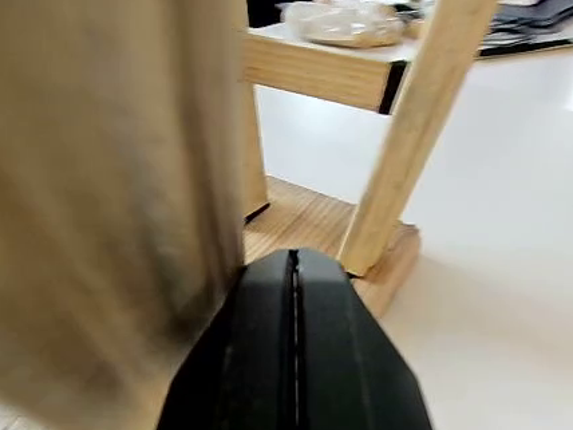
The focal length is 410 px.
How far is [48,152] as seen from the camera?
72 millimetres

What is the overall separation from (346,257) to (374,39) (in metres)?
0.524

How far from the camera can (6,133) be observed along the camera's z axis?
0.221 ft

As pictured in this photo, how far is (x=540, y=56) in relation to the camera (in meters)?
0.608

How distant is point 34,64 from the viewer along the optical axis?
6.5 centimetres

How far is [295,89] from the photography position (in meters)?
0.216

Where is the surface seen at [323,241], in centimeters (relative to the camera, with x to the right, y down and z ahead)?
(2.3, 1.7, 24.7)

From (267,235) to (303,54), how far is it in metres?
0.107

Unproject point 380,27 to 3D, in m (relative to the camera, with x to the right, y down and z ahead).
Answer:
(0.152, -0.299, 0.661)

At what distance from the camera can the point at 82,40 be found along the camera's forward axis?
67mm

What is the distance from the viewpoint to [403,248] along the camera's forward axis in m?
0.250

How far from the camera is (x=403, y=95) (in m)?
0.182

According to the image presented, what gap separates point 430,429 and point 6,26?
82 mm

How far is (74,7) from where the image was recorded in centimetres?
6.4

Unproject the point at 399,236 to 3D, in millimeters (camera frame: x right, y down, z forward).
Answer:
(72, 14, 255)
